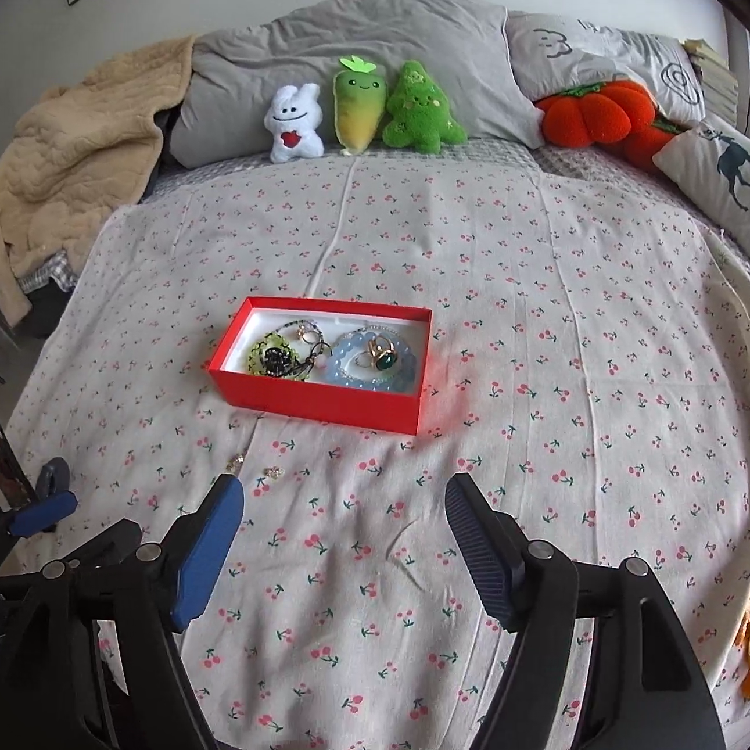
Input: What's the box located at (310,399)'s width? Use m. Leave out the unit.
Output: 0.111
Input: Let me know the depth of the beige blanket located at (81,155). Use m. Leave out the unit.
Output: 0.623
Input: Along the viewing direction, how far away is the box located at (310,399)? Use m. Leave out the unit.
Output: 0.289
